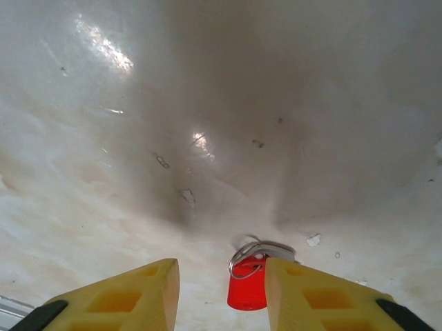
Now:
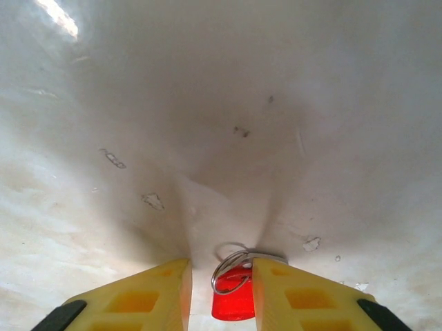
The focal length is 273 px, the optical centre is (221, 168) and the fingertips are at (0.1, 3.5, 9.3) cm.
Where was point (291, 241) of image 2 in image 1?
[297, 235]
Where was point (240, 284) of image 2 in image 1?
[252, 272]
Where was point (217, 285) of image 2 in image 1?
[232, 273]
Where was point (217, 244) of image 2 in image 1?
[234, 235]
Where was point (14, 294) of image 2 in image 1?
[66, 272]
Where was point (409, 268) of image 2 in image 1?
[403, 269]
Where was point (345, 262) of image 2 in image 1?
[344, 259]
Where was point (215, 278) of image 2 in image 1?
[231, 267]
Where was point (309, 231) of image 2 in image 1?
[311, 227]
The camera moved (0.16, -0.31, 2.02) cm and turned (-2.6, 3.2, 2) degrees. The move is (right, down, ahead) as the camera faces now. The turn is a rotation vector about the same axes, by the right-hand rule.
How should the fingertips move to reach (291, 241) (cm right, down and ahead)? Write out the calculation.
Same point in image 1: (297, 235)
Lens distortion: small
Corrected for the turn = (297, 235) rotated by (2.6, -3.2, -2) degrees = (282, 219)
Parallax in y = 219 - 241 = -22 px
Pixels from centre = 219 - 168 = 51 px
Depth = (focal length × move down - pixels from centre × move ahead) / parallax = (273 × (-0.31) - 51 × 2.02) / (-22) = (-84.63 - 103.02) / (-22) = -187.65 / (-22) = 8.5 cm
Right of the camera = (x - centre x) × depth / focal length = (291 - 221) × 8.5 / 273 = 2.2 cm
Down from the camera = (y - centre y) × depth / focal length = (241 - 168) × 8.5 / 273 = 2.3 cm
From the fingertips = (right, down, depth) - fingertips = (2.2, 2.3, 8.5) - (0.1, 3.5, 9.3) = (2.1, -1.2, -0.8) cm
Between the fingers? maybe
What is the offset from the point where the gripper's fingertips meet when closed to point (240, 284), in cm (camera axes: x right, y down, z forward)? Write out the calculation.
Same point in image 1: (252, 272)
Lens distortion: small
Corrected for the turn = (252, 272) rotated by (2.6, -3.2, -2) degrees = (240, 257)
Parallax in y = 257 - 284 = -27 px
Pixels from centre = 257 - 168 = 89 px
Depth = (focal length × move down - pixels from centre × move ahead) / parallax = (273 × (-0.31) - 89 × 2.02) / (-27) = (-84.63 - 179.78) / (-27) = -264.41 / (-27) = 9.8 cm
Right of the camera = (x - centre x) × depth / focal length = (240 - 221) × 9.8 / 273 = 0.7 cm
Down from the camera = (y - centre y) × depth / focal length = (284 - 168) × 9.8 / 273 = 4.2 cm
From the fingertips = (right, down, depth) - fingertips = (0.7, 4.2, 9.8) - (0.1, 3.5, 9.3) = (0.6, 0.7, 0.5) cm
Between the fingers? yes
